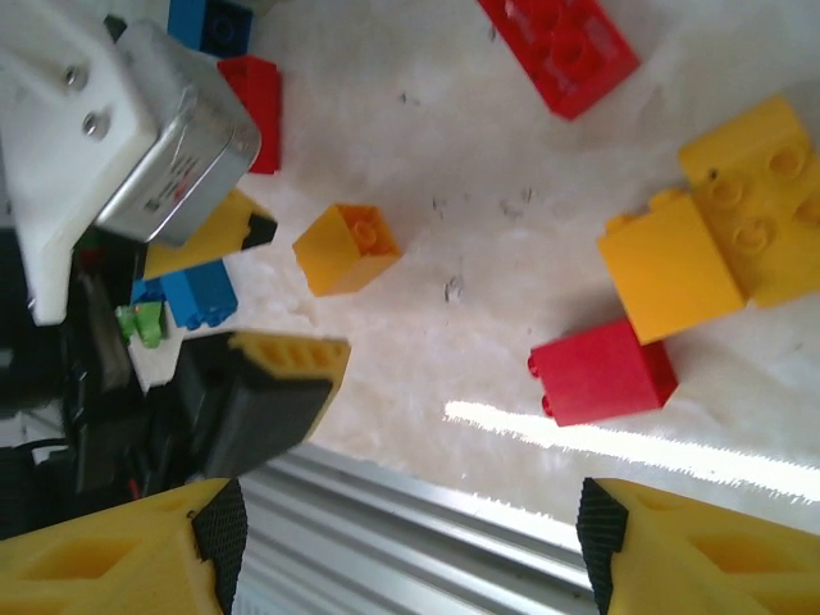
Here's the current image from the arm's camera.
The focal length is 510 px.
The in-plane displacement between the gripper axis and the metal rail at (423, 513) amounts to 0.7 centimetres to the right and 14.6 centimetres down.
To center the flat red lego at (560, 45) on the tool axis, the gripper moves 5.3 centimetres to the right and 8.1 centimetres up.
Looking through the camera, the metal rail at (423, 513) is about 27.6 centimetres away.
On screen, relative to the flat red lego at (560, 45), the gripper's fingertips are lower.
